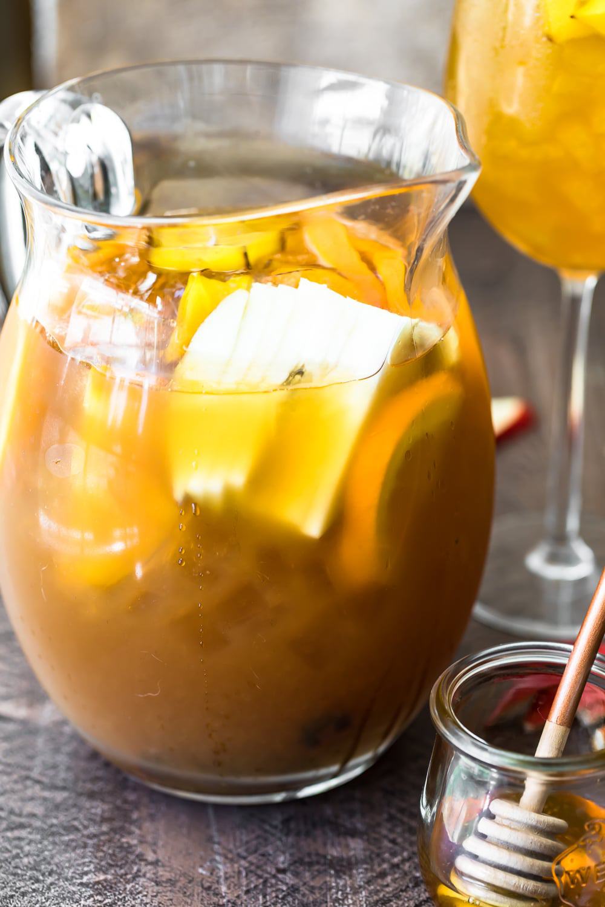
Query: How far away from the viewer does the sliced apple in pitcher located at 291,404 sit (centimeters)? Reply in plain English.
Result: The z-distance from the camera to the sliced apple in pitcher located at 291,404 is 48.9 centimeters.
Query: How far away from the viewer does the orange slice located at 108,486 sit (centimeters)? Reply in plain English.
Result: The z-distance from the camera to the orange slice located at 108,486 is 49.7 centimeters.
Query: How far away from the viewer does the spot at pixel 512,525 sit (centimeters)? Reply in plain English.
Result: The z-distance from the camera to the spot at pixel 512,525 is 73.8 centimeters.
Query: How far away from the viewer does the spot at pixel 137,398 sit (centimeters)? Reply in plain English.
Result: The z-distance from the camera to the spot at pixel 137,398 is 49.2 centimeters.
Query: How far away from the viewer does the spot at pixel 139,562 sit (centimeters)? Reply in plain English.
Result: The z-distance from the camera to the spot at pixel 139,562 is 50.0 centimeters.
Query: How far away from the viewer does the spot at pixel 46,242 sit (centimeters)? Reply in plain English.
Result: The z-distance from the camera to the spot at pixel 46,242 is 51.3 centimeters.
